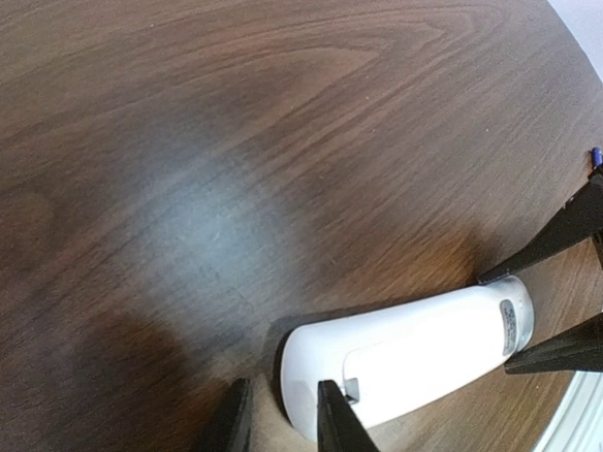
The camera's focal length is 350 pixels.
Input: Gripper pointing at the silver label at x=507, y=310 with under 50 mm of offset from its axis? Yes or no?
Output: No
